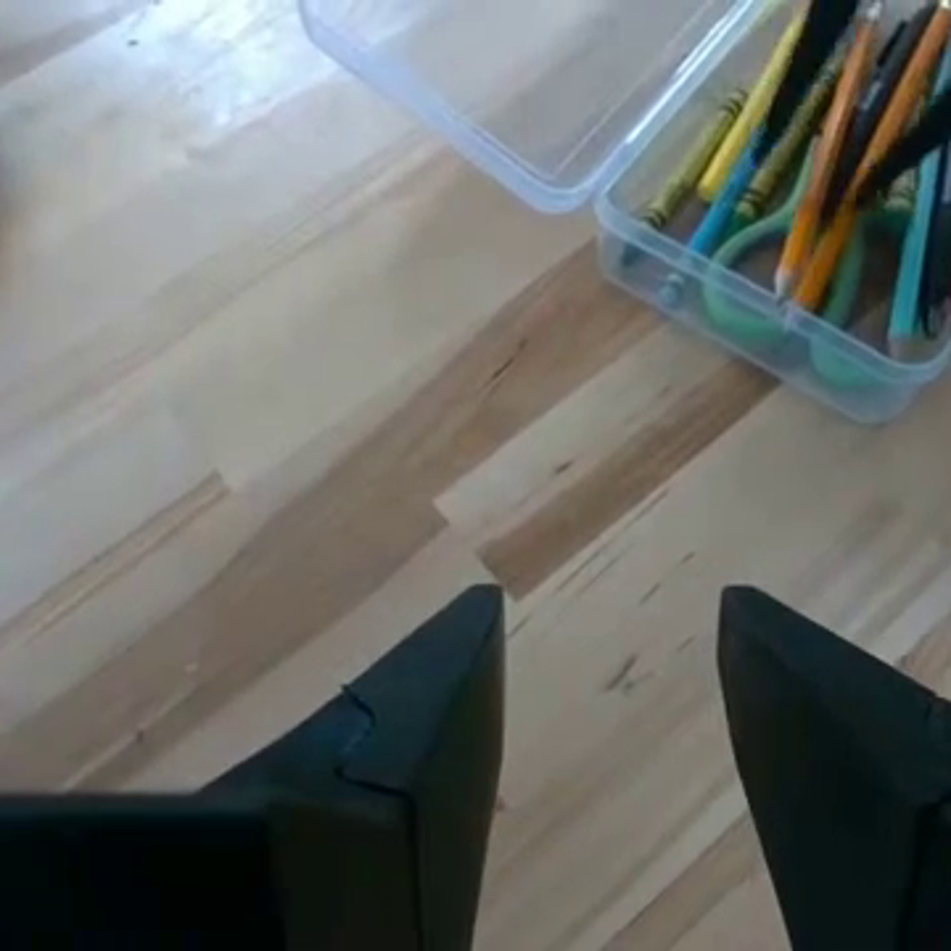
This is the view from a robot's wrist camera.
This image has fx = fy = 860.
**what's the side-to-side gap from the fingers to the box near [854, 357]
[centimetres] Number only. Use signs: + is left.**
-9.5

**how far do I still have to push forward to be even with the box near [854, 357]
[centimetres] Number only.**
19.2

